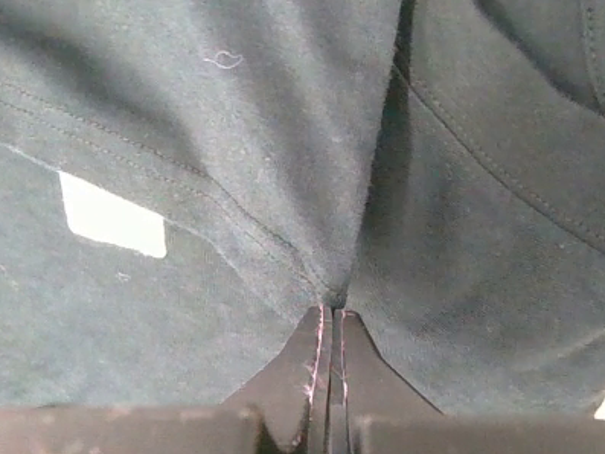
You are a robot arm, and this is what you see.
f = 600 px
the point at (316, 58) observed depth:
14 cm
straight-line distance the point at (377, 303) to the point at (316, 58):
7 cm
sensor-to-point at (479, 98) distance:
14 cm
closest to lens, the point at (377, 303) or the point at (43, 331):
the point at (377, 303)
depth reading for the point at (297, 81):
15 cm
